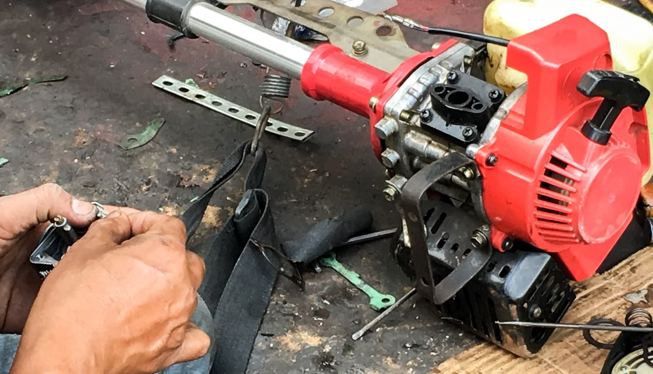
Input: How far away does the red engine housing at x=528, y=143 sit from the point where this was shot (millimetres)? Roughly is fine. Answer in a sentence.
Output: The red engine housing at x=528, y=143 has a depth from the camera of 673mm.
Input: In this image, which is closer: the metal coil spring at x=275, y=91 or the wire at x=446, y=31? Answer in a sentence.
Output: Of the metal coil spring at x=275, y=91 and the wire at x=446, y=31, the camera is closer to the wire.
Input: what is distance of the metal hook at x=280, y=270 to the camera
Answer in millimetres. Roughly is fine. Answer in a sentence.
Output: Relative to the camera, the metal hook at x=280, y=270 sits at a depth of 845mm.
Input: Compute the depth of the green painted metal tool at x=358, y=282 in camera coordinates. Answer in millimetres. Roughly is fine. Answer in a sentence.
Output: The depth of the green painted metal tool at x=358, y=282 is 845mm.
Input: Let me check the distance from the wire at x=446, y=31 to the metal hook at x=280, y=270. Answer in millimetres. Roughly is fine. Answer in a sentence.
Output: The straight-line distance between the wire at x=446, y=31 and the metal hook at x=280, y=270 is 242mm.
Input: Judging from the image, how far is the green painted metal tool at x=358, y=282 from the red engine housing at x=528, y=143 (millimetres)? Roughly is fine. Answer in a sentence.
Output: The estimated distance from the red engine housing at x=528, y=143 to the green painted metal tool at x=358, y=282 is 229mm.
